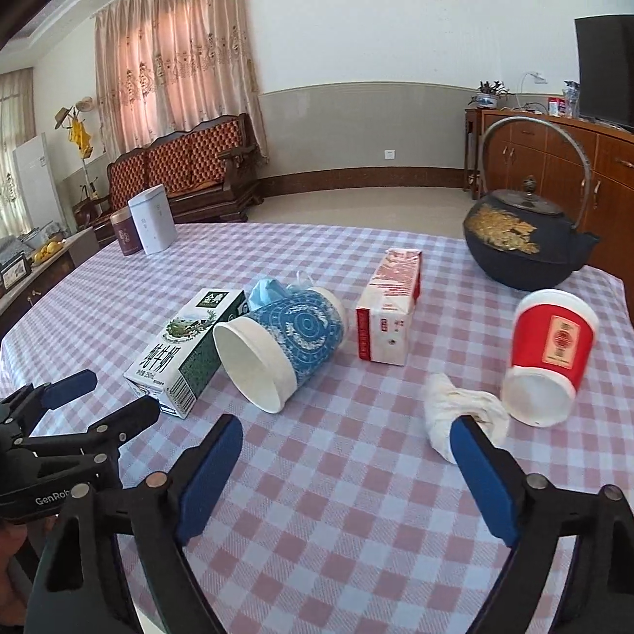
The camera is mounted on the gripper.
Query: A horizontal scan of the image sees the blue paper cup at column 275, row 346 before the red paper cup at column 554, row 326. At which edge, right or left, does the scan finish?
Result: Right
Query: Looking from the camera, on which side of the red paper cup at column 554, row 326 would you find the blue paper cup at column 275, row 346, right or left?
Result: Left
